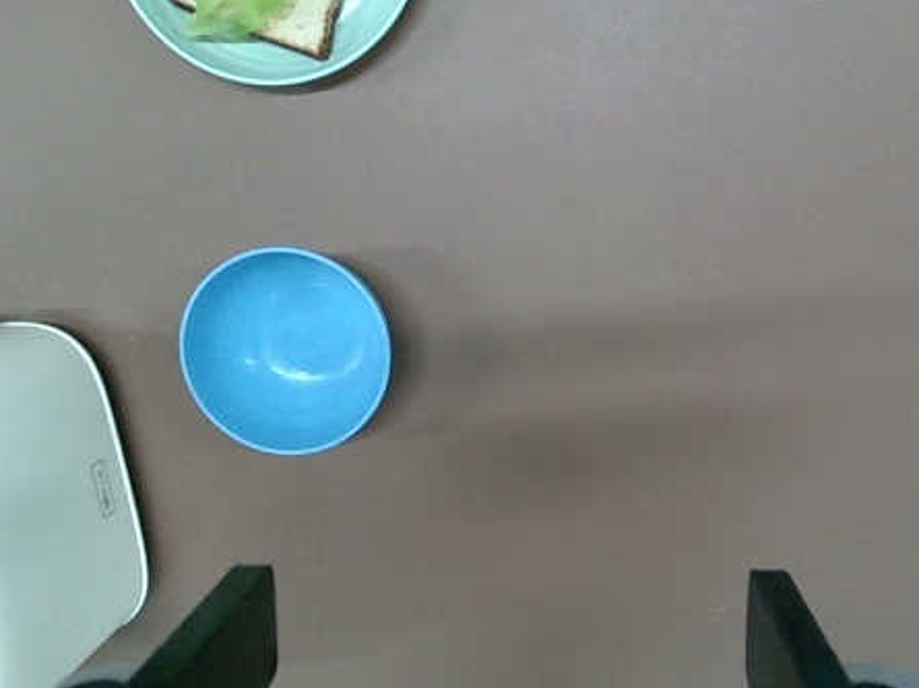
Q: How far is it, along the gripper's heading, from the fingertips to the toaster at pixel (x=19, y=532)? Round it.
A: 29 cm
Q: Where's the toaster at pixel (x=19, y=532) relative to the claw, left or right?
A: left
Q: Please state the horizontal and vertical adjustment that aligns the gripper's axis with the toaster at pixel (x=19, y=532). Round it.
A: left: 31 cm, then down: 11 cm
